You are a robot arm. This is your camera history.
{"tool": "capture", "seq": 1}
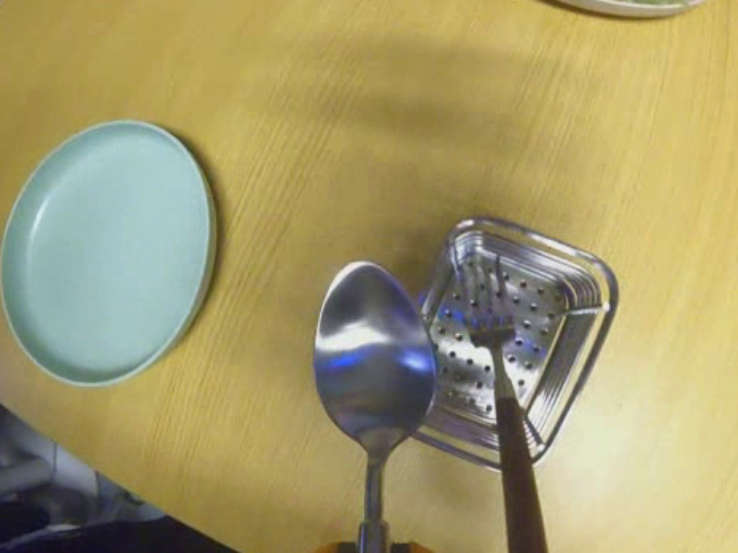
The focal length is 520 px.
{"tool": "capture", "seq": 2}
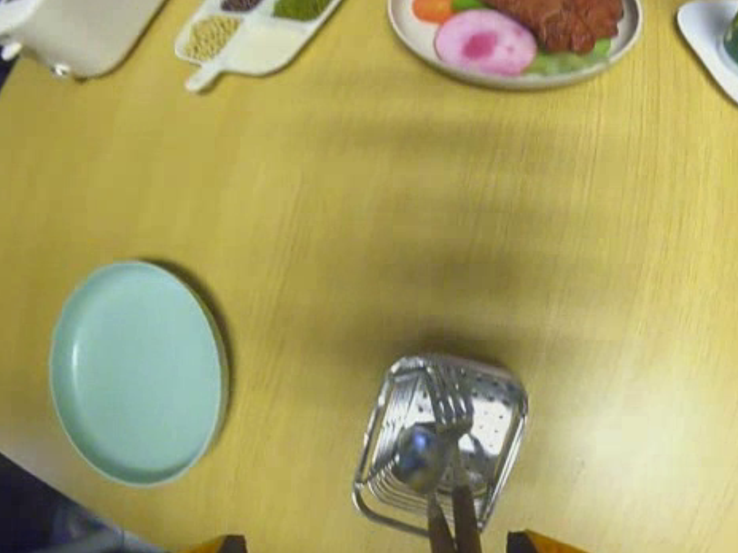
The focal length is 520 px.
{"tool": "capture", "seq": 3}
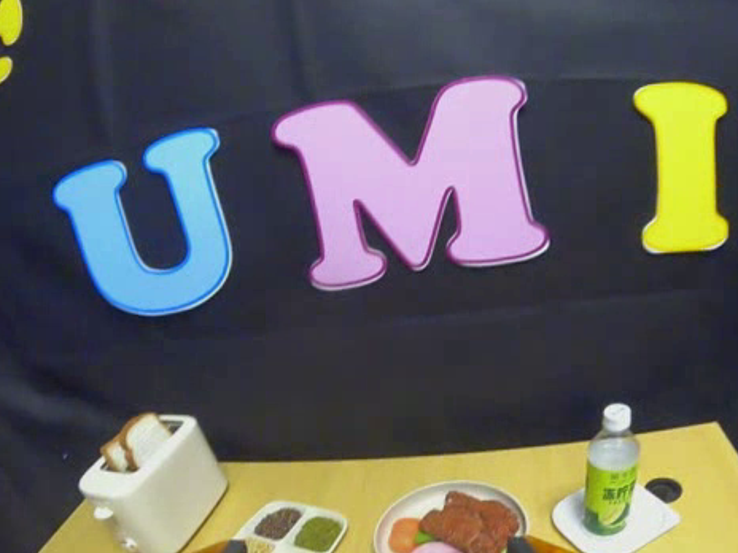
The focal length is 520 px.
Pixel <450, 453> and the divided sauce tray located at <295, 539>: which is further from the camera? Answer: Pixel <450, 453>
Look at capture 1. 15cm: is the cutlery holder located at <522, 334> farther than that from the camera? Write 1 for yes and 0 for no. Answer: 1
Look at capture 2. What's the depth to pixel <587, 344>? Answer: 32.0cm
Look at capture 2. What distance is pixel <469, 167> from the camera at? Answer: 36.7cm
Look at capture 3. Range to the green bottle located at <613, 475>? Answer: 47.6cm
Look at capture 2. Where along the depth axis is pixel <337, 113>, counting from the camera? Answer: 40.8cm
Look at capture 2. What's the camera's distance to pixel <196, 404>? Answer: 39.5cm
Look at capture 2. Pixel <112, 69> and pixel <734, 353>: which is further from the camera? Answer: Pixel <112, 69>
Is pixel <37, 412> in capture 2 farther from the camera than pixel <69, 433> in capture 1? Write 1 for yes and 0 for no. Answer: 1
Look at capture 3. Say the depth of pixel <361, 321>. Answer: 81.7cm
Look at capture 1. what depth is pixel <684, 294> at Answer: 27.4cm
